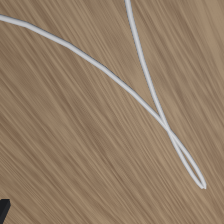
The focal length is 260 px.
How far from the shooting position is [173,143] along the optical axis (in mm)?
255

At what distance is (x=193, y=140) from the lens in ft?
0.85

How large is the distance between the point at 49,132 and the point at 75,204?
0.324ft

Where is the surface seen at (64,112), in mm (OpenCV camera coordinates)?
(-46, 1, 247)

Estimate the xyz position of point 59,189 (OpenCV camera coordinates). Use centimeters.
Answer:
(-5.9, 8.7, 28.7)

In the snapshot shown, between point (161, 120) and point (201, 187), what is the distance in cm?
9.4

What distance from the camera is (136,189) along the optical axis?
286 millimetres

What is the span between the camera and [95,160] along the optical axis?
27.0cm

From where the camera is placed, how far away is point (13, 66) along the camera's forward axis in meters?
0.23

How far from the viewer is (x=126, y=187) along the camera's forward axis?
0.935ft

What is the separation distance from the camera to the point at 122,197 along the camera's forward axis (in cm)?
29.1

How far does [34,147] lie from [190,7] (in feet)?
0.64

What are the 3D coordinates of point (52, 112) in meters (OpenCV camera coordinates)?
(-0.057, 0.001, 0.247)

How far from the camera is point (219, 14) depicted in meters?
0.21

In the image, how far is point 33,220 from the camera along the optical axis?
308 millimetres
